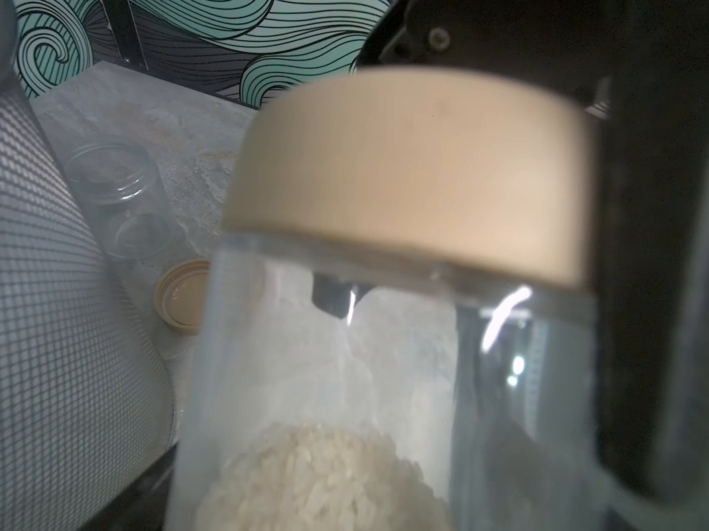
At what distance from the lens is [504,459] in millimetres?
88

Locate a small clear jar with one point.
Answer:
[344, 368]

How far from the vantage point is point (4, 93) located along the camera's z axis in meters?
0.107

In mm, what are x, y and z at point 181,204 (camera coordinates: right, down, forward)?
(-239, -79, 411)

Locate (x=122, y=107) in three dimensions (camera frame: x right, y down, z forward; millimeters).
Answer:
(-388, -248, 497)

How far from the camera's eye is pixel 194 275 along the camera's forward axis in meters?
0.353

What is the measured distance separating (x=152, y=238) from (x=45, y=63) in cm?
38.5

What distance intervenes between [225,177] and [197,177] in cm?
3.9

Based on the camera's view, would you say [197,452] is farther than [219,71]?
No

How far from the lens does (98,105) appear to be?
487mm

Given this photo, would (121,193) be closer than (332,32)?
Yes

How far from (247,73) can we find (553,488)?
2.421ft

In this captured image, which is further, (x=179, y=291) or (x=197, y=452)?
(x=179, y=291)

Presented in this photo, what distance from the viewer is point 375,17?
51.3 centimetres

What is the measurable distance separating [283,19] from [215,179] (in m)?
0.316

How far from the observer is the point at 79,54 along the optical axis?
1.730 ft

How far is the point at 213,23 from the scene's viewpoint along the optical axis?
56.4cm

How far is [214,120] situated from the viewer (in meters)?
0.531
